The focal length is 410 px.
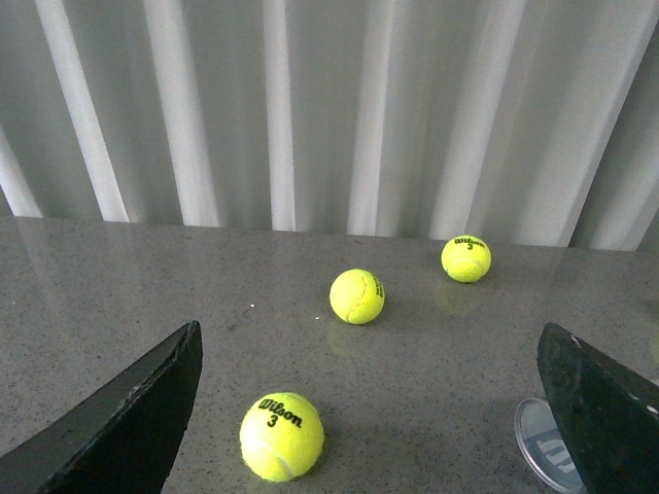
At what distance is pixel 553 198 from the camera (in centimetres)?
67.3

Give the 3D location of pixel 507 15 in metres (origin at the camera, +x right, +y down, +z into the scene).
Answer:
(0.229, -0.305, 0.523)

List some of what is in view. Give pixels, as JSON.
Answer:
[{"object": "clear round disc", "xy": [545, 448]}]

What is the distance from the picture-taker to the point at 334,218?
0.725 m

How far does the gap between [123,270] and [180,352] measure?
0.567 m

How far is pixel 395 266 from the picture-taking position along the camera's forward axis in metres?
0.634

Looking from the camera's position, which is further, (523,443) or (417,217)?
(417,217)

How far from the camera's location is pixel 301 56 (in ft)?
1.827

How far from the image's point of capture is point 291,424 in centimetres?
31.5

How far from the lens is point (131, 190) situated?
684mm

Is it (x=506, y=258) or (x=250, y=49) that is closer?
(x=250, y=49)

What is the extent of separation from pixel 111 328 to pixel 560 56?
0.691 meters

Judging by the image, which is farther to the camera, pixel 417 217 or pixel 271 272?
pixel 417 217

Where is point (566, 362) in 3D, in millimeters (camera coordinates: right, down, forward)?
(51, 24, 88)

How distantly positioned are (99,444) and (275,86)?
0.581 m

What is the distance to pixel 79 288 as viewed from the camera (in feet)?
1.788

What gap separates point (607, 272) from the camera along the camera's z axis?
2.156 feet

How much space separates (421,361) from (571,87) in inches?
17.83
